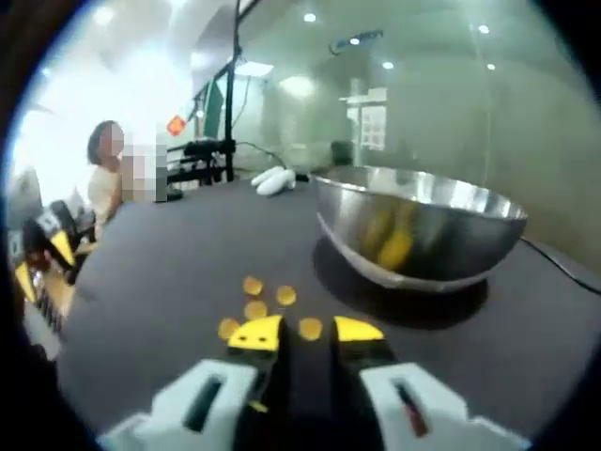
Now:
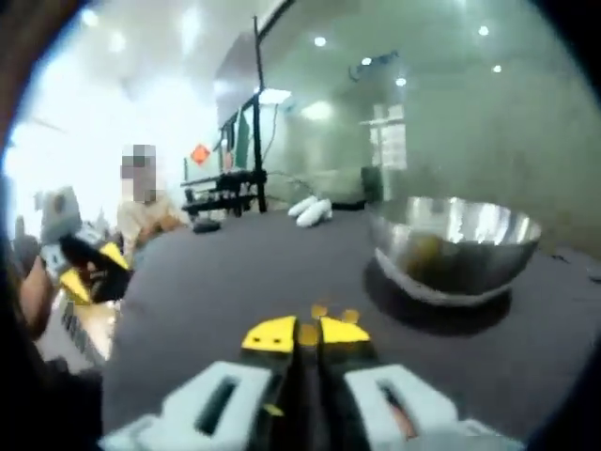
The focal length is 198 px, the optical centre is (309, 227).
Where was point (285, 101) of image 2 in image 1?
[265, 75]
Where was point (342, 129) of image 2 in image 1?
[318, 103]
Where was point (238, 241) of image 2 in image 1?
[195, 211]
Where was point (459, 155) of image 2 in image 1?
[437, 137]
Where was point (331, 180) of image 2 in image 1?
[303, 154]
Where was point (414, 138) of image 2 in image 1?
[391, 116]
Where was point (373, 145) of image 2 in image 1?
[351, 122]
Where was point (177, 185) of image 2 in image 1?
[151, 158]
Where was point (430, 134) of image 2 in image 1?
[408, 113]
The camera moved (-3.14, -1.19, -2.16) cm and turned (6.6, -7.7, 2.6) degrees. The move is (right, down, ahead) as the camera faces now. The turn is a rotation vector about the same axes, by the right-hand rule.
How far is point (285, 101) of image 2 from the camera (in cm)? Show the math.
Same point in image 1: (265, 75)
Lens distortion: too large to triangulate
Depth by eye ≈ 103.1 cm
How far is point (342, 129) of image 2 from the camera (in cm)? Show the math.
Same point in image 1: (318, 103)
Lens distortion: too large to triangulate
Depth by eye ≈ 75.1 cm
